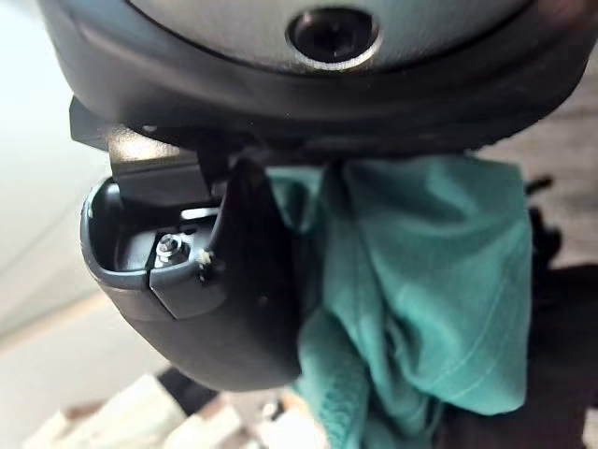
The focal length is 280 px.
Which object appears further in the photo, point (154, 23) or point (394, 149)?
point (394, 149)

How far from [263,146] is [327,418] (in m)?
0.066

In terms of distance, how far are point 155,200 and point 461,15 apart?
0.065 meters

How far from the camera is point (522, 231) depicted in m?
0.062

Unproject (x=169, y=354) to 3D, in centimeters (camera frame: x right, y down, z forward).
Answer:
(-3.5, 3.2, 7.3)

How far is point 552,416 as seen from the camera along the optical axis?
0.107 meters

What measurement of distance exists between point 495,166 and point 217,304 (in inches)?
2.73

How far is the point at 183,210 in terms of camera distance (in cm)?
6.3

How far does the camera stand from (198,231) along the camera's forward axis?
0.060 metres

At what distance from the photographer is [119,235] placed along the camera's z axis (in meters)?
0.065

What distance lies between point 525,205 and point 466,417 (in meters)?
0.078

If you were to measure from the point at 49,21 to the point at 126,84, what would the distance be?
13 millimetres

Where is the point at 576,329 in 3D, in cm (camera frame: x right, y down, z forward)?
(11.6, 4.3, 11.8)

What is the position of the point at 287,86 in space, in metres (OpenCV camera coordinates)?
(-0.003, -0.025, 0.050)

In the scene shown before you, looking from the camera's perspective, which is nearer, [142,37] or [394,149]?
[142,37]

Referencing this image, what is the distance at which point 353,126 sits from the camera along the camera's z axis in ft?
0.183

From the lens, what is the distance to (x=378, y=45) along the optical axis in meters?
0.045

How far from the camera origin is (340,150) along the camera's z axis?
0.215ft

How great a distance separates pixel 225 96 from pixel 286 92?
1.1 cm

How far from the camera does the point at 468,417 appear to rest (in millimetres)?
97
